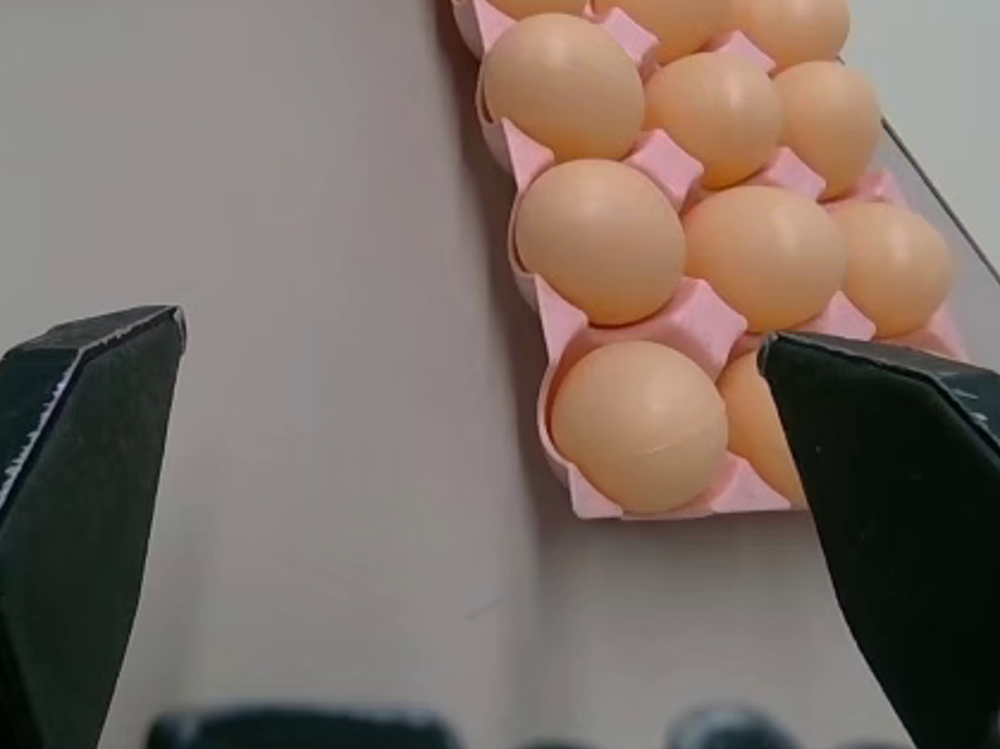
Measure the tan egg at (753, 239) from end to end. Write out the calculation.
True span ~ 4.0 cm
Edges: (708, 198), (824, 304)
Apparent span = sqrt((824 - 708)**2 + (304 - 198)**2) = 157 px
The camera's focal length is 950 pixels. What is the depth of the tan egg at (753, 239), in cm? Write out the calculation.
Depth = focal length * true span / apparent span = 950 * 4.0 / 157 = 24.2 cm
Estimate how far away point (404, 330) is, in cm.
24.2
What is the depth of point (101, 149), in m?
0.236
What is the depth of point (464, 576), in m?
0.213
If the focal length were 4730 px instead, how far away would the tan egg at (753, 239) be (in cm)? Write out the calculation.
Depth = focal length * true span / apparent span = 4730 * 4.0 / 157 = 120.5 cm
